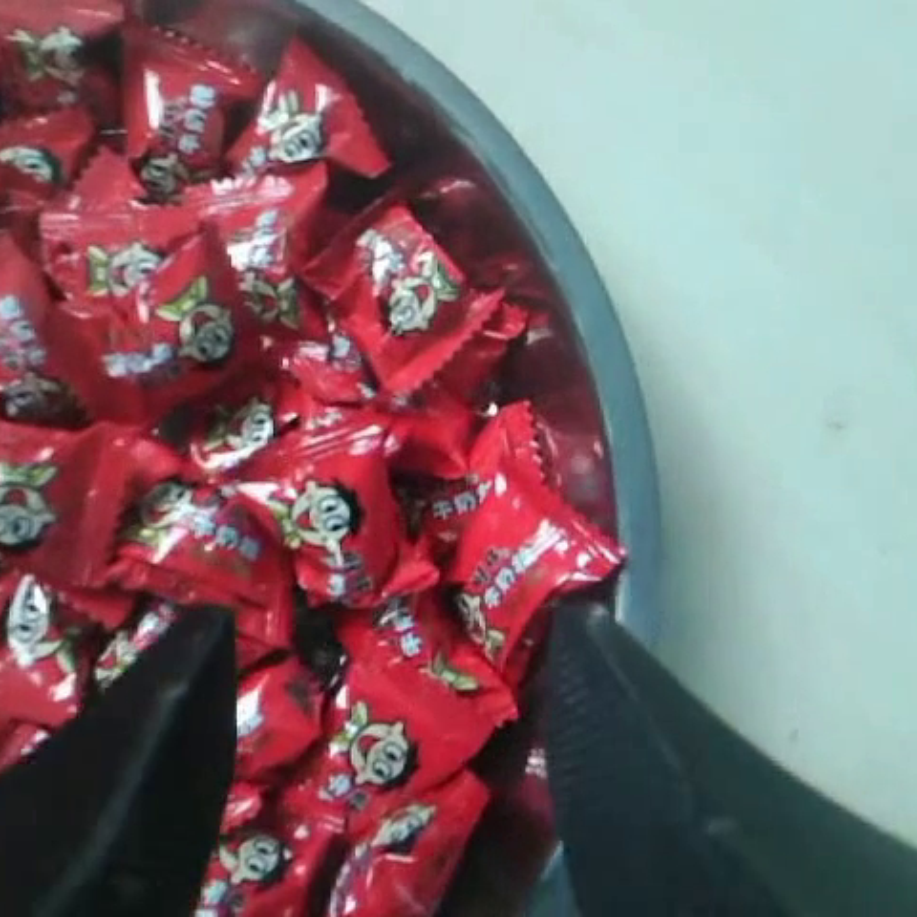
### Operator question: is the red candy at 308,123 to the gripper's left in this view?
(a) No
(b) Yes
b

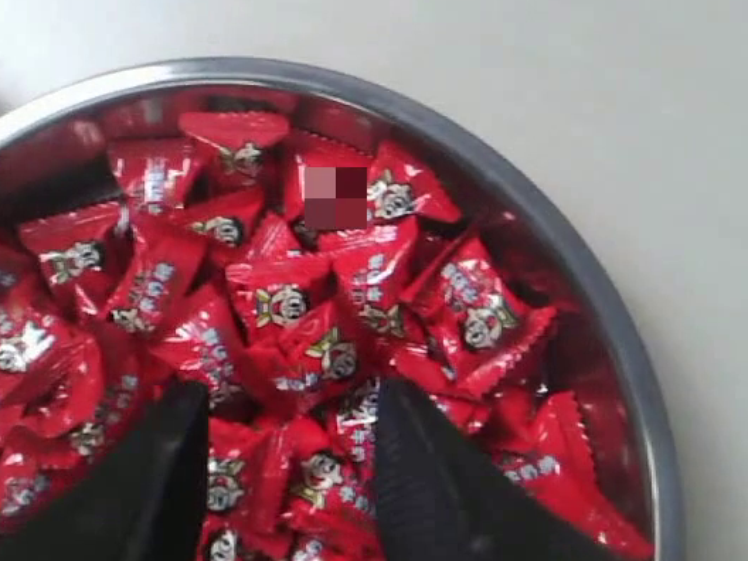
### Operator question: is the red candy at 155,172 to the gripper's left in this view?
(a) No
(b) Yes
b

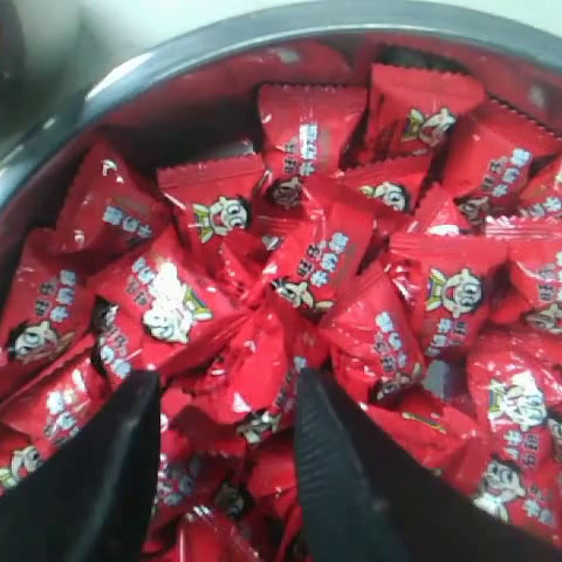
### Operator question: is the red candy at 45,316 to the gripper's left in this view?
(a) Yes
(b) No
a

